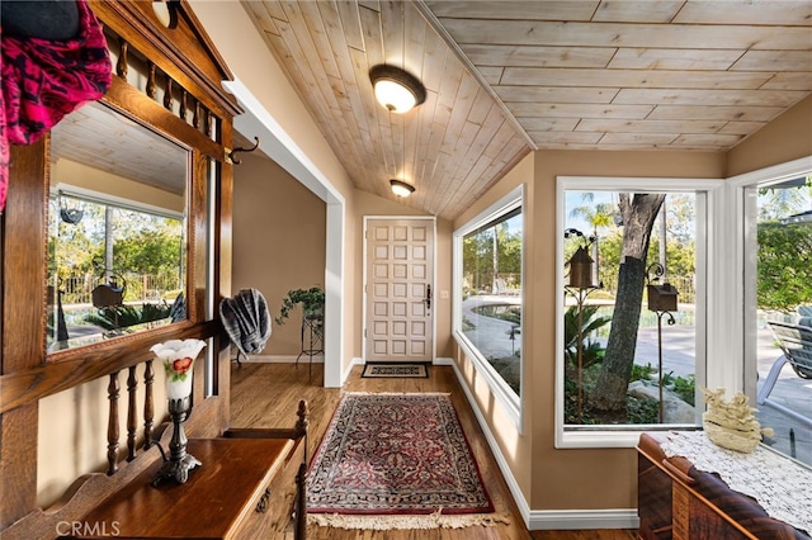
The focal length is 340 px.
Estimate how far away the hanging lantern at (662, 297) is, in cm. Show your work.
Endpoints: (647, 297), (677, 297)
Physical size ≈ 17.9 cm
Size in the image = 677 − 647 = 30 px
Distance from the camera = focal length × physical size ÷ size in the image = 340 × 17.9 ÷ 30 = 202.9 cm
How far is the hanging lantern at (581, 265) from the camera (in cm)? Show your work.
Endpoints: (582, 246), (582, 289)
Physical size ≈ 25.4 cm
Size in the image = 289 − 246 = 43 px
Distance from the camera = focal length × physical size ÷ size in the image = 340 × 25.4 ÷ 43 = 200.8 cm
